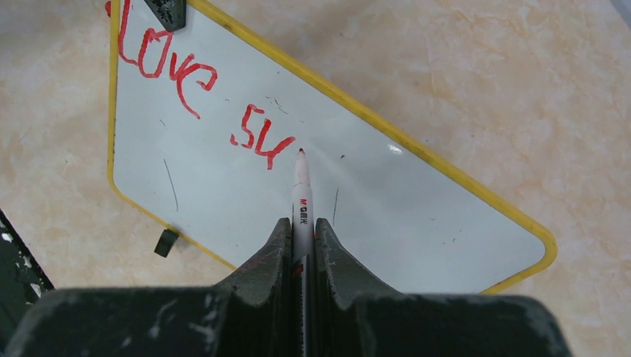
How far into the scene is the point at (567, 250), counting from the camera?
(A) 17.7 centimeters
(B) 36.7 centimeters
(B)
How far is the point at (567, 250) to the point at (510, 227)?
(A) 53.9 centimeters
(B) 27.5 centimeters
(C) 105.7 centimeters
(D) 207.2 centimeters
(B)
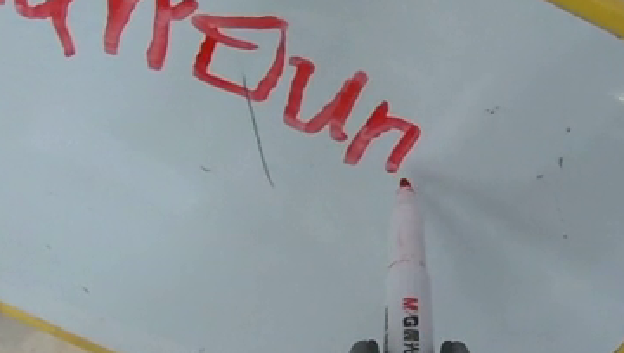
How far into the scene is the point at (411, 208), counting from the camera?
(A) 17.7 centimeters
(B) 32.7 centimeters
(C) 9.6 centimeters
(D) 5.2 centimeters
(A)
How far is the point at (61, 37) to the point at (73, 170)?
(A) 2.3 centimeters
(B) 4.7 centimeters
(C) 3.3 centimeters
(B)
